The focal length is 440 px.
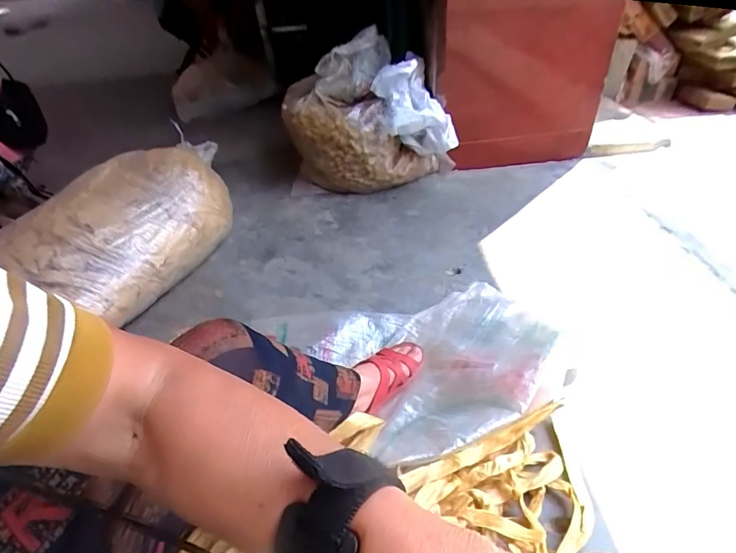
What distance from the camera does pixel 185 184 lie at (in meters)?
1.088

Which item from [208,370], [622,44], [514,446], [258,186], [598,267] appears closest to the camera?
[208,370]

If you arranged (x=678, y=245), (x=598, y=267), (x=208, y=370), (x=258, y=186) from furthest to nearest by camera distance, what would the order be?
(x=258, y=186) > (x=598, y=267) > (x=678, y=245) > (x=208, y=370)

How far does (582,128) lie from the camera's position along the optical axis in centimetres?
151.9

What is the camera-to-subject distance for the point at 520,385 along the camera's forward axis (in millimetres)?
693

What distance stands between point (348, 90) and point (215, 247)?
0.648 m

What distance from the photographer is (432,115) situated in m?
1.252

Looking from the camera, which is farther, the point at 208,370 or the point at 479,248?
the point at 479,248

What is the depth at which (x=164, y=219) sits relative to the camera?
102.8 cm

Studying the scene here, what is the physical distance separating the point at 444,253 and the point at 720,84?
1720 millimetres

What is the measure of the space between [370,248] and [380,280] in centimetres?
14.2

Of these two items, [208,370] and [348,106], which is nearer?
[208,370]

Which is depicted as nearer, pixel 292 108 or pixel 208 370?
pixel 208 370

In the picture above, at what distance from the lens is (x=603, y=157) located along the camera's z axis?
1.554 meters

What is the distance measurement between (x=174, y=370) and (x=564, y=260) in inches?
51.86

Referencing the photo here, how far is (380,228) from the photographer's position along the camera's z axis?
1.260m

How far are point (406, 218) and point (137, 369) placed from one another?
3.674ft

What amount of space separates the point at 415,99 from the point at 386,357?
0.878 m

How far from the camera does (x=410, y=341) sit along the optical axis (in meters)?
0.887

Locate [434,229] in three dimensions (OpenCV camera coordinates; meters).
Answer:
(0.186, -0.131, 1.218)

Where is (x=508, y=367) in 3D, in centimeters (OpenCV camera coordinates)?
(23.2, 15.0, 72.3)

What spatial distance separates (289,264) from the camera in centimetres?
112.2

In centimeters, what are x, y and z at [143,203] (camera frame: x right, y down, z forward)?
(-52.8, -17.2, 103.1)
